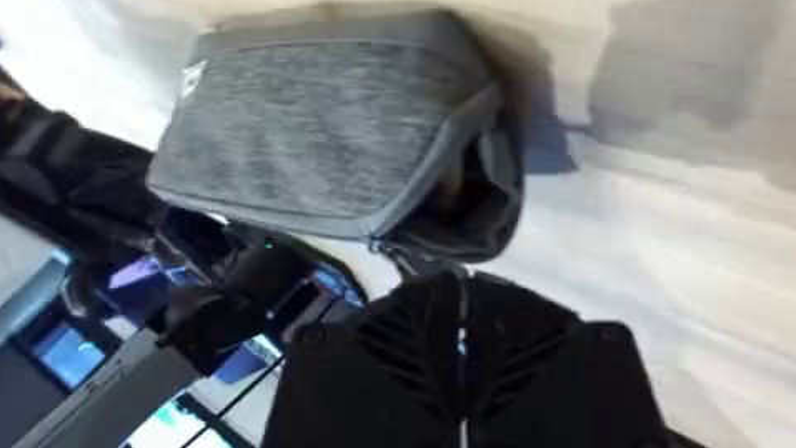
How far should the jaws open to grab the bag at [335, 139]? Write numbers in words.
=> Nine centimetres
